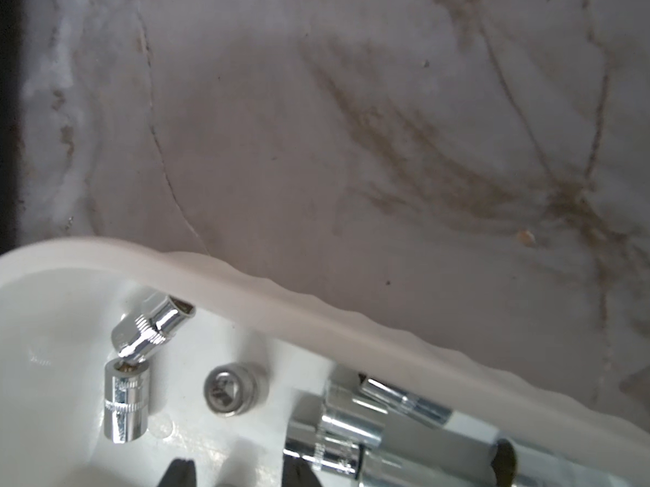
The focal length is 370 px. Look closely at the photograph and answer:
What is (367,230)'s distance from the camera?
131 mm

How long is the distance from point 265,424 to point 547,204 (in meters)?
0.114

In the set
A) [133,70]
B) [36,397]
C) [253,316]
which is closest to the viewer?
[253,316]

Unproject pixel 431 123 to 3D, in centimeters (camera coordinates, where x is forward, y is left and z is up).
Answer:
(12.8, -3.1, 3.4)

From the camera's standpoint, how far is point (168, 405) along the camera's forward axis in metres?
0.134

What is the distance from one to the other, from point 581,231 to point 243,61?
0.116 meters

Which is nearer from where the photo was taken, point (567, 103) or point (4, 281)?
point (4, 281)

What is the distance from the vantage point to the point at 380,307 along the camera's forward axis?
0.133m

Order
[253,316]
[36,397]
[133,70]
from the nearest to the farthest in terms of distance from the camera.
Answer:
[253,316] → [36,397] → [133,70]

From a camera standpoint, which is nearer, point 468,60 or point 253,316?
point 253,316

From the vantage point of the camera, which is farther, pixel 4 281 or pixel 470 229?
pixel 470 229

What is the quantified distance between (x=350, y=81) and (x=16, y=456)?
159mm

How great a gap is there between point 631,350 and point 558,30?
0.091 metres

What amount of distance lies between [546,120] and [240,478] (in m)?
0.153

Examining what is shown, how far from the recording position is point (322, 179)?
0.129 metres

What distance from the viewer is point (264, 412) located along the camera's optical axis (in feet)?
0.440

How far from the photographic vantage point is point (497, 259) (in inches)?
5.18

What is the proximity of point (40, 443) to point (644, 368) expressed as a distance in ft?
0.651

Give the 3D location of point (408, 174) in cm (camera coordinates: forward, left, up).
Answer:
(12.9, -2.5, 2.0)

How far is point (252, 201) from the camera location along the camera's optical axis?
0.130 meters

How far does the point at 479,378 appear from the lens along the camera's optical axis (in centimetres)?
6.8

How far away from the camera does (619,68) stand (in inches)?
4.98

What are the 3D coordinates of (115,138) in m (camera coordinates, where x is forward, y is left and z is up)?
(0.127, 0.079, 0.037)
